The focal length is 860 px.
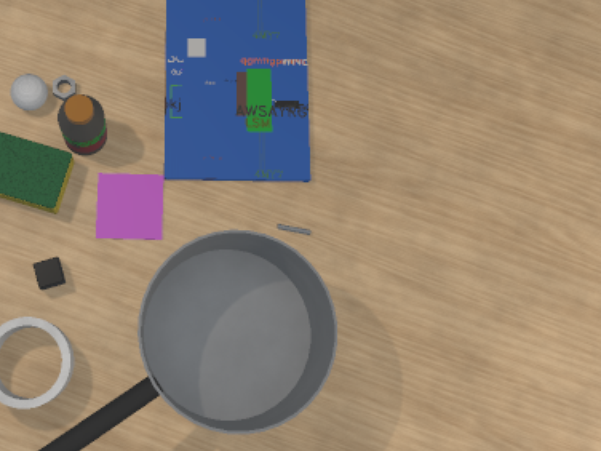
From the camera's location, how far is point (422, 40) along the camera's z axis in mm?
1073

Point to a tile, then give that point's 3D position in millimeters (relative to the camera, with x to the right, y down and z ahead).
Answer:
[130,207], at (-195, -20, 974)

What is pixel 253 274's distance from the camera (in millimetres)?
986

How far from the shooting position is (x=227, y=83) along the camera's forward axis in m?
1.01

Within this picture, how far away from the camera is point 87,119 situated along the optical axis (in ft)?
2.87

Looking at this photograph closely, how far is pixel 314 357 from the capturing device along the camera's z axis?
3.129ft

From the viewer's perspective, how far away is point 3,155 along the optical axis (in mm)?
920

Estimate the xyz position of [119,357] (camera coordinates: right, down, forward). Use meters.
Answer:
(-0.201, 0.147, 0.949)

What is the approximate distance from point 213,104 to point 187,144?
2.28 inches

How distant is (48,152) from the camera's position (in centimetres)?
93.0

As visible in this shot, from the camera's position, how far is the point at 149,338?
0.95 m

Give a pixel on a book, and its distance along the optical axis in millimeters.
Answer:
[235, 82], 1012 millimeters

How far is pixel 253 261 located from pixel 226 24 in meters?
0.29

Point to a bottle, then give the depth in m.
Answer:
(82, 125), 0.888 m

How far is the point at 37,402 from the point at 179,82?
39.6 cm

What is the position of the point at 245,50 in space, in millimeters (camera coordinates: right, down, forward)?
(-65, -210, 1021)
